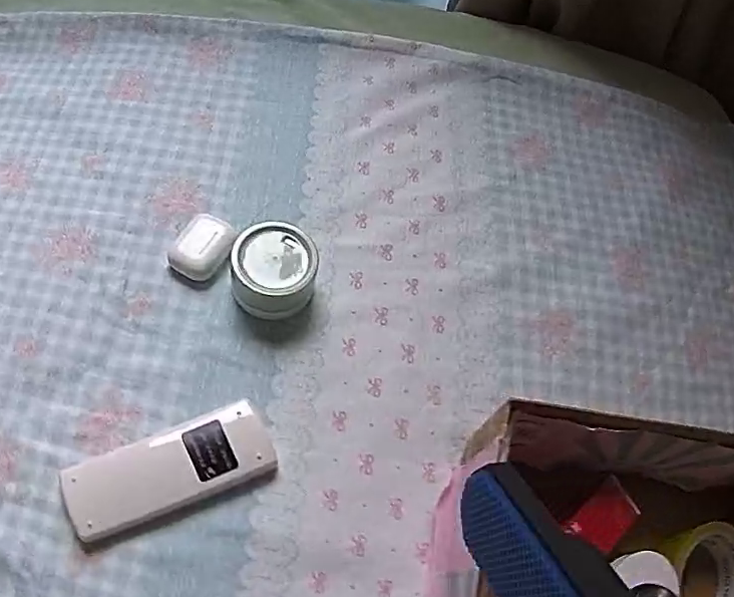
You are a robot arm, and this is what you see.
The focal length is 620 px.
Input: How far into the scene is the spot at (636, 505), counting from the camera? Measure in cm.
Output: 44.9
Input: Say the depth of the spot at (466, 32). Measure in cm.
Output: 70.0
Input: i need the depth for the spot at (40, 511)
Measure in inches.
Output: 15.1
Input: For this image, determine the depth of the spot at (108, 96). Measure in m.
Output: 0.576
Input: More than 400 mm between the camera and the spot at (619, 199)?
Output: yes
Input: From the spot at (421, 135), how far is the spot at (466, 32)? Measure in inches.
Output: 7.8
